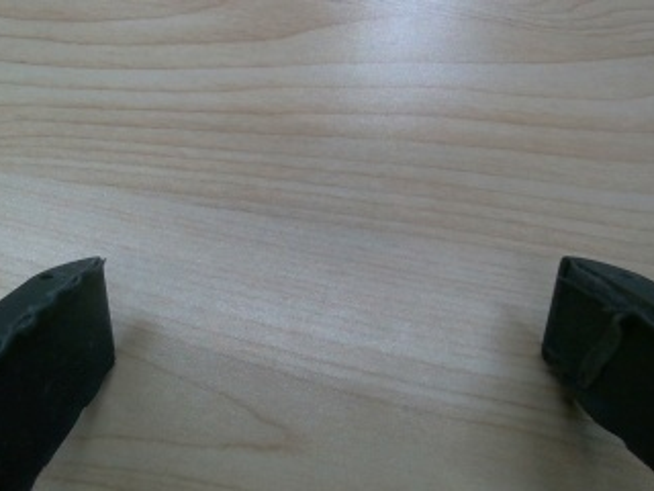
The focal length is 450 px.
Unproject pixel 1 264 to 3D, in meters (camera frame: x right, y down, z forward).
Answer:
(-0.096, 0.006, 0.122)

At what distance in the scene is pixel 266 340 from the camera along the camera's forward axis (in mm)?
117

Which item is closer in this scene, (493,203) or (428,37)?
(493,203)

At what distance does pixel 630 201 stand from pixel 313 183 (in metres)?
0.10

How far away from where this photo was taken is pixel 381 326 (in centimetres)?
12.0

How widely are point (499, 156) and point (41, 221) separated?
145mm

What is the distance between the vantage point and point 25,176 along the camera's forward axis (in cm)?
13.6

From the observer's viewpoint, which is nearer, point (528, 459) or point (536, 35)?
point (528, 459)

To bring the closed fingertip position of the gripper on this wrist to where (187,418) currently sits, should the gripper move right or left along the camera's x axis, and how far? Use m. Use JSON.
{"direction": "left", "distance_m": 0.034}

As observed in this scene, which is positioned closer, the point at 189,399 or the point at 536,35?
the point at 189,399

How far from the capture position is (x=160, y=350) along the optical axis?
0.11 metres

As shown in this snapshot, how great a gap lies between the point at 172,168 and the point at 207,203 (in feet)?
0.06

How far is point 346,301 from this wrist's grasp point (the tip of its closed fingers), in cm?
1.5

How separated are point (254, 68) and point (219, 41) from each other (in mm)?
20

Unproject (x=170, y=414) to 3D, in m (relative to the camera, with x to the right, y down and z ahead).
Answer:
(-0.039, 0.042, 0.107)

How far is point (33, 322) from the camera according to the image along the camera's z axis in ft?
0.21

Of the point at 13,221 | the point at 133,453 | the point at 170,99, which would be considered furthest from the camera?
the point at 170,99

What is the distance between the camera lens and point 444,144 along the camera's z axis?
5.86 inches

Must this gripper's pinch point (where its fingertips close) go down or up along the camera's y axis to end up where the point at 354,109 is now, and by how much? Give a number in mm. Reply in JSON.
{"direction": "up", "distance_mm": 53}

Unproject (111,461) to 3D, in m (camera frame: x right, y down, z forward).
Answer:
(-0.052, 0.052, 0.102)

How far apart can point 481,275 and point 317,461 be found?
0.218 ft

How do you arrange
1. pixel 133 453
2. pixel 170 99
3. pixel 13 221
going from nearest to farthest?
1. pixel 133 453
2. pixel 13 221
3. pixel 170 99

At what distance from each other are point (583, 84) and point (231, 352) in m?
0.15

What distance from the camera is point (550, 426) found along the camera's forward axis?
0.366ft

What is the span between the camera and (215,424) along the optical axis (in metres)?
0.11

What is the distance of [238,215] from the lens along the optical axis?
0.13 metres

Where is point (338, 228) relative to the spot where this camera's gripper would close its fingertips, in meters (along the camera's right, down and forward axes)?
(0.004, -0.012, 0.020)
